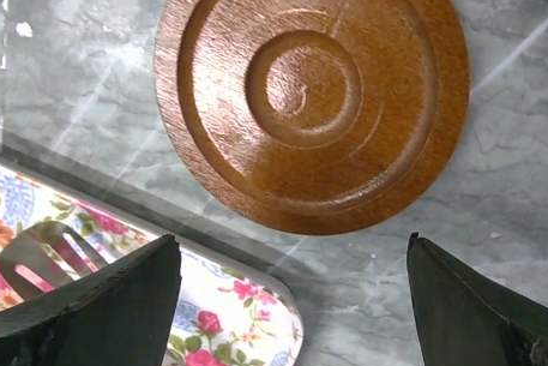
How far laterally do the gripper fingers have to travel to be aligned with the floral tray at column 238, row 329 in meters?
left by 0.029m

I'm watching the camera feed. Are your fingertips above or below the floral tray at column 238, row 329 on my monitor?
above

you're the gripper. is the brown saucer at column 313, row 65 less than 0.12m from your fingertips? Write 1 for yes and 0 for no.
1

